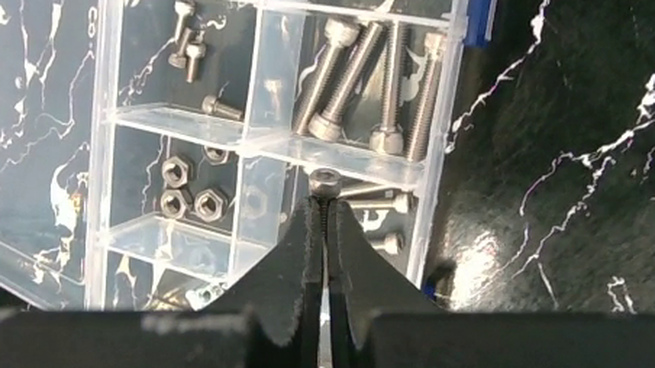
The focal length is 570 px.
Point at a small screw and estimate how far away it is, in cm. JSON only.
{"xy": [215, 106], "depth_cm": 23.9}
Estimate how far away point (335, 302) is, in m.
0.083
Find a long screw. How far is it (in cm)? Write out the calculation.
Pixel: (341, 31)
Edge pixels: (293, 128), (346, 22)
Span in pixels = √((346 - 293)² + (128 - 22)²) = 119 px
Real span ≈ 4.7 cm
Distance from the camera = focal length · real span / span in pixels = 570 · 4.7 / 119 = 22.5 cm
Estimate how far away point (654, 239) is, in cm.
19.2
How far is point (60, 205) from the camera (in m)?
0.287
